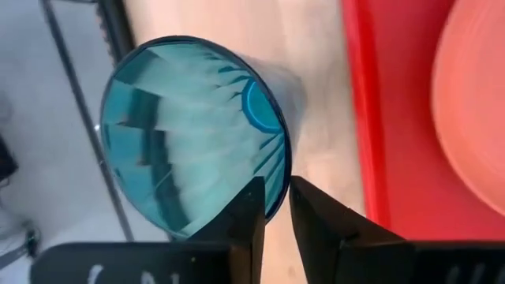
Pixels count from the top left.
Q: What distance is the tray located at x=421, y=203 from the robot's fingertips? Report lengths in inches.
A: 7.8 inches
Q: How far ahead of the fingertips, along the approach axis, is the orange plate located at x=469, y=76? Report lengths in inches.
A: 3.9 inches
Q: right shift needed to reach the orange plate located at x=469, y=76? Answer yes or no.
A: yes
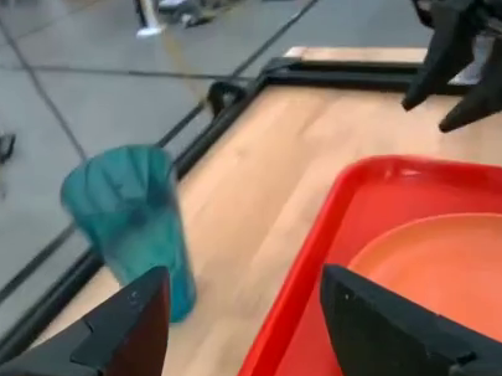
Q: What distance is the teal cup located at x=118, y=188 from the robot's fingertips? Report lengths in inches.
A: 10.4 inches
Q: How far ahead of the fingertips, along the approach axis, is the orange plate located at x=501, y=271? Report lengths in inches.
A: 8.7 inches
Q: right shift needed to reach the tray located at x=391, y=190? Answer yes or no.
A: yes
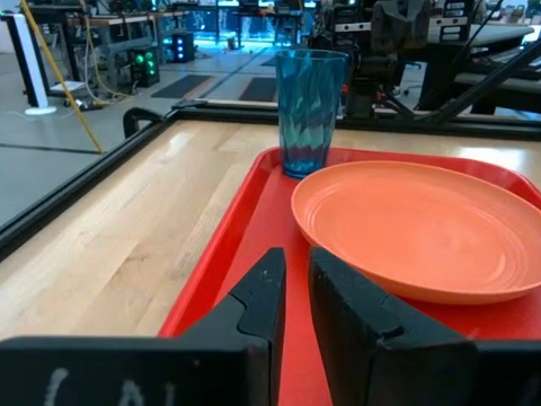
Q: What distance is the cup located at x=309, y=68 from the robot's fingertips? Report lengths in inches.
A: 14.3 inches
Q: How far ahead of the fingertips, along the approach axis, is the plate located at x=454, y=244? Report lengths in inches.
A: 9.3 inches
Q: right shift needed to reach the plate? Answer yes or no.
A: yes
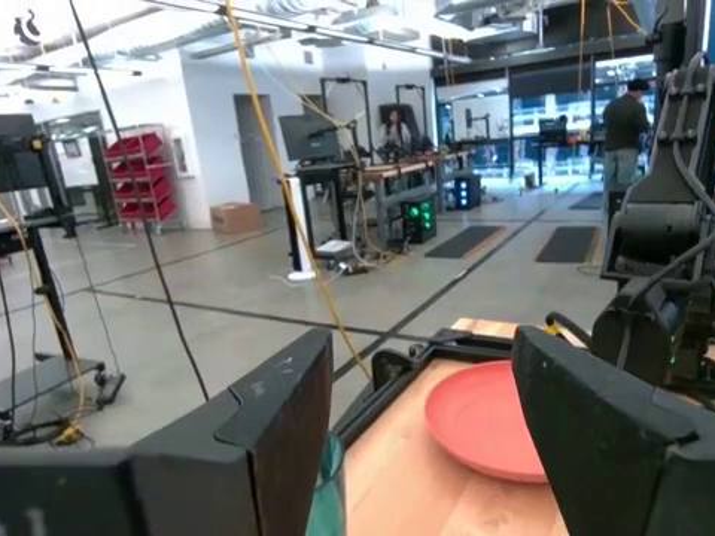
Q: What distance is the teal cup from the robot's fingertips? Report lengths in inches.
A: 10.4 inches
